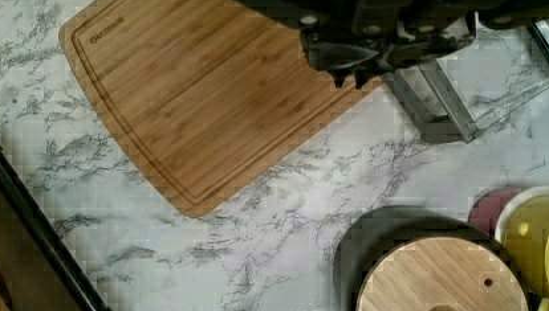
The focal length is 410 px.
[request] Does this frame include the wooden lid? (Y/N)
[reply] Y
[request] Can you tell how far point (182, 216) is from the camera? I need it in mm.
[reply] 517 mm
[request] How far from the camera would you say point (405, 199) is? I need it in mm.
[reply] 503 mm
